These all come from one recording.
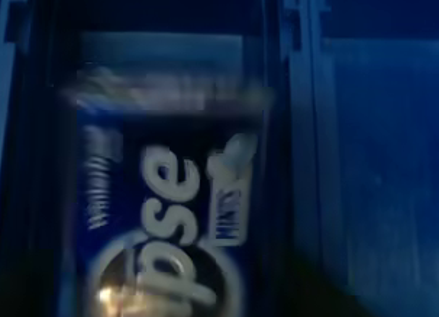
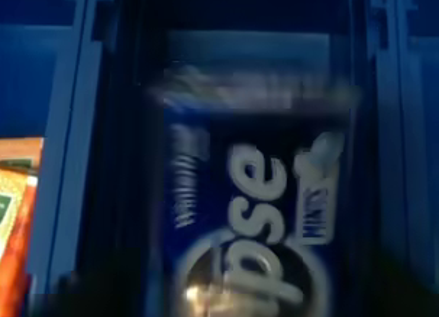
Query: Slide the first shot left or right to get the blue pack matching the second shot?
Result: Right
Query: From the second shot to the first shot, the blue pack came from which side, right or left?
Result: Right
